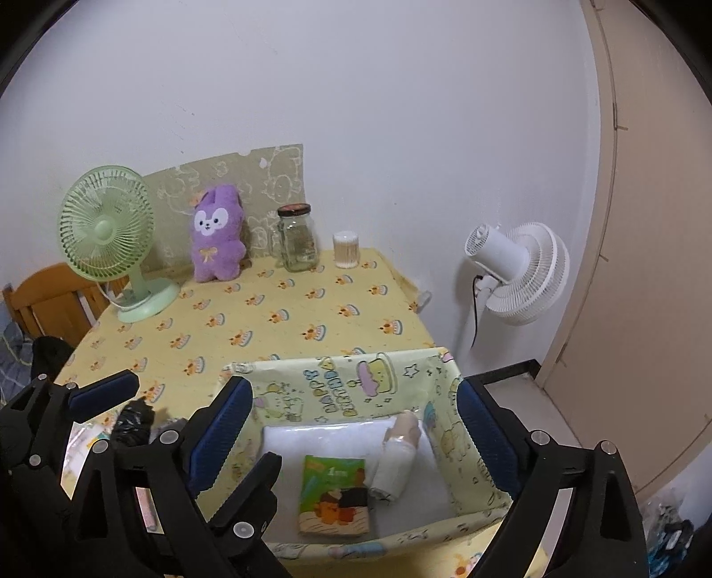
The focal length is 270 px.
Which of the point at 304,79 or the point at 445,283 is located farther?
the point at 445,283

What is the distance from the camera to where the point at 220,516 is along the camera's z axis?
64 millimetres

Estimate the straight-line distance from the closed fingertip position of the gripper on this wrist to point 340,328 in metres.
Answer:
0.289

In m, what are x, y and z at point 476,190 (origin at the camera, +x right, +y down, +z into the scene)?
(0.347, -0.325, 0.672)

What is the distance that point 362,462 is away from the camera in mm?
207

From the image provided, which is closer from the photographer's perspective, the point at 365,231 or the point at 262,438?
the point at 262,438

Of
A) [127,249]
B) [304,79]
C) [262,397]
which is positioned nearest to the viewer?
[262,397]

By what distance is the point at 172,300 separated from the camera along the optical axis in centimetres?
50.5

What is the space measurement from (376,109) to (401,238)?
35.2 centimetres

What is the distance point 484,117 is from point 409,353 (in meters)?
0.717

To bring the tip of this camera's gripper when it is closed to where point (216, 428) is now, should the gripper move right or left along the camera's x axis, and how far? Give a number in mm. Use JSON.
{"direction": "left", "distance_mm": 46}

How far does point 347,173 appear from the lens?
1.997 feet

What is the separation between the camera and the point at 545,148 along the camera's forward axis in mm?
612

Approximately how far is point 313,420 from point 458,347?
0.853 m

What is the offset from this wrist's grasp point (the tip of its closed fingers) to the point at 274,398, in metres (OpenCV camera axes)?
(-0.073, 0.048, 0.101)

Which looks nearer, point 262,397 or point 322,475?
point 322,475

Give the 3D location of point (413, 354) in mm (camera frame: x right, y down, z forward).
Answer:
(50, 42, 226)

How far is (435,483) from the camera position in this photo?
0.191 metres

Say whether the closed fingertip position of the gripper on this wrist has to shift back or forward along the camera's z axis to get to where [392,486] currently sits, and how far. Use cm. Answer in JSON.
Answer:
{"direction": "forward", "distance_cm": 5.4}

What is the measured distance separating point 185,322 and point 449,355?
1.476ft

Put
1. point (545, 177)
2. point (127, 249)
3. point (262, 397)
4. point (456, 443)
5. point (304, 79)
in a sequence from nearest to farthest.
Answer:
point (456, 443), point (262, 397), point (127, 249), point (304, 79), point (545, 177)

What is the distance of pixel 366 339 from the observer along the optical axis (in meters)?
0.395

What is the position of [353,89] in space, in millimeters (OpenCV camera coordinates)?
(0, -504, 496)

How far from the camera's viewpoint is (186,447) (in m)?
0.063

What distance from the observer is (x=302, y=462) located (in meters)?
0.225

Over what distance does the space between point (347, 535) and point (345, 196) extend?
0.657m

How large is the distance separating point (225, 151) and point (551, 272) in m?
0.805
